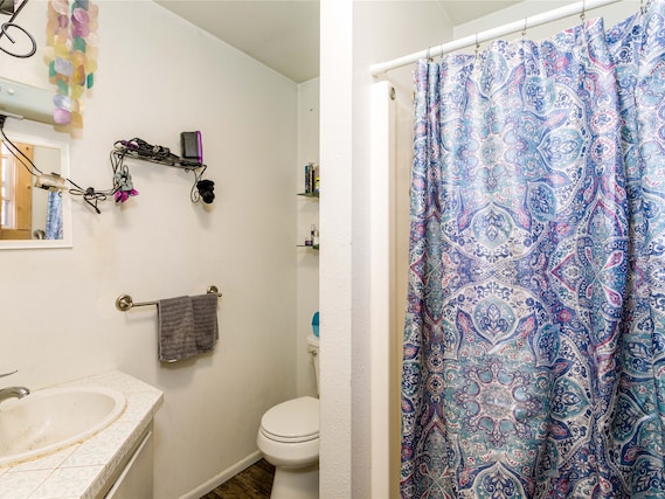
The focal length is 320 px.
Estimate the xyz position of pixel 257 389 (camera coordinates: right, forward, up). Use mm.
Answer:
(-486, 2088, -910)

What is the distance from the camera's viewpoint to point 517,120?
0.89 m

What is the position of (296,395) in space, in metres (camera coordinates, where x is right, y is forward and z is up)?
(-0.27, 2.35, -1.07)

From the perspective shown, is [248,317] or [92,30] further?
[248,317]

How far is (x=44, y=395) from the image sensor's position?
1.14 meters

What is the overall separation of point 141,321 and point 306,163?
148 cm

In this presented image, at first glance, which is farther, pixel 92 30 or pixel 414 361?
pixel 92 30

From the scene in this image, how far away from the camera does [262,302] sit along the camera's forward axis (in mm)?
2135

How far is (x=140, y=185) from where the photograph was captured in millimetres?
1552

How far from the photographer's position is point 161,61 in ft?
5.29

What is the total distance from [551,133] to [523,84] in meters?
0.16

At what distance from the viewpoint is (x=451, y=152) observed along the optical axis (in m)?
0.97

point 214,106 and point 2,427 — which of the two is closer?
point 2,427

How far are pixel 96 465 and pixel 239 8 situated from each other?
1924 mm

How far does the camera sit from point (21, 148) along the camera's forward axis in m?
1.19

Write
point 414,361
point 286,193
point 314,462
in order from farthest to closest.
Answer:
point 286,193 > point 314,462 > point 414,361

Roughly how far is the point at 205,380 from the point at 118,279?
728 mm

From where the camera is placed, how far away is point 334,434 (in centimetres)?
102

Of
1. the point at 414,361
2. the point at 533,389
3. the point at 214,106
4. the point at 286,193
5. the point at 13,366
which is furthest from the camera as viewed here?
the point at 286,193

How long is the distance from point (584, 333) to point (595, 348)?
40 mm

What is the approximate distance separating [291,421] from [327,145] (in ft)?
4.56

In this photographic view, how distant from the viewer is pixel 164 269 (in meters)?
1.64

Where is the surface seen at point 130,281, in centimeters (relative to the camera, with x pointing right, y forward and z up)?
(-96, 151, -15)
